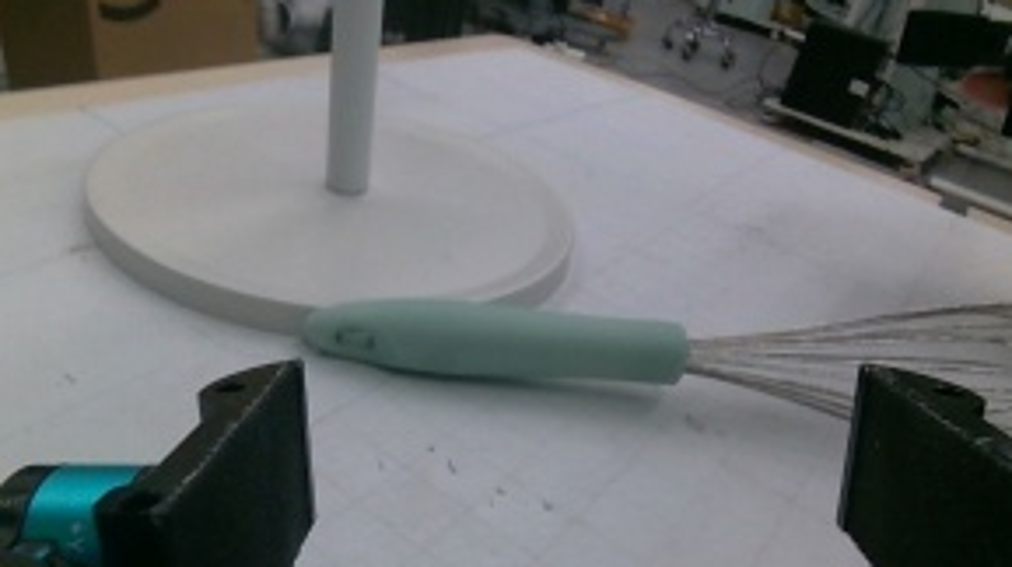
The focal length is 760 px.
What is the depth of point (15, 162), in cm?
32.6
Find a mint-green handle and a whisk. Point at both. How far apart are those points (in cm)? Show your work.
Mint-green handle: pixel (435, 337), depth ≈ 25.0 cm
Whisk: pixel (1003, 348), depth ≈ 36.7 cm
Offset in the image plane ≈ 26.5 cm
Depth offset = 36.7 - 25.0 = 11.7 cm
Straight-line distance = sqrt(offset in the image plane^2 + depth offset^2) = sqrt(26.5^2 + 11.7^2) = 29.0 cm
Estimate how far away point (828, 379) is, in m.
0.307
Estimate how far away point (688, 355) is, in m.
0.256
